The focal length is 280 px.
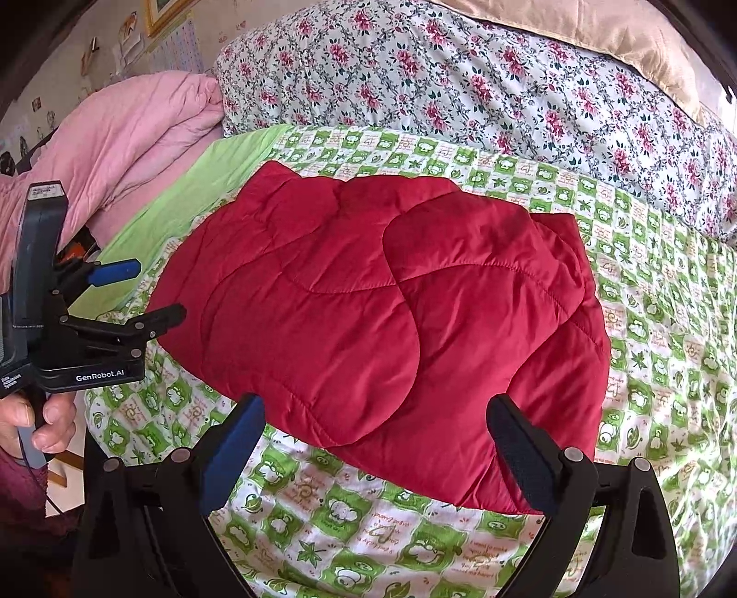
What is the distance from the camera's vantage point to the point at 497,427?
0.094 m

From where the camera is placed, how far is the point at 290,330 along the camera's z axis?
0.647ft

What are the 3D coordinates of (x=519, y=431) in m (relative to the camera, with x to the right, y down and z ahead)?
(0.048, 0.038, 0.078)

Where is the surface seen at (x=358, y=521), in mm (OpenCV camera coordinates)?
(-12, 162, 179)

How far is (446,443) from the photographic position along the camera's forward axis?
0.153m

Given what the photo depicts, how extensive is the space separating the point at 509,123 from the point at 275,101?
55.7cm

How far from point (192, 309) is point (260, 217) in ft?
0.420

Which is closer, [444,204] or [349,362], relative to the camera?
[349,362]

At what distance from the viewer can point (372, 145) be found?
507 millimetres

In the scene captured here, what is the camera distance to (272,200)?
308mm

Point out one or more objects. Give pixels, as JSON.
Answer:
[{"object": "pink quilt", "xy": [134, 124]}, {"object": "beige pillow", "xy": [599, 27]}]

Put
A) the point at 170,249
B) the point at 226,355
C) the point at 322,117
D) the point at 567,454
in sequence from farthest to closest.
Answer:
the point at 322,117, the point at 170,249, the point at 226,355, the point at 567,454

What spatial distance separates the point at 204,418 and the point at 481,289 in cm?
30.3

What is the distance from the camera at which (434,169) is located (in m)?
0.460

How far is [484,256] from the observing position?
0.215 metres

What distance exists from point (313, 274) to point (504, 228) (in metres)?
0.176

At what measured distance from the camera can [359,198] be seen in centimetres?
29.4

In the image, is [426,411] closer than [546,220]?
Yes
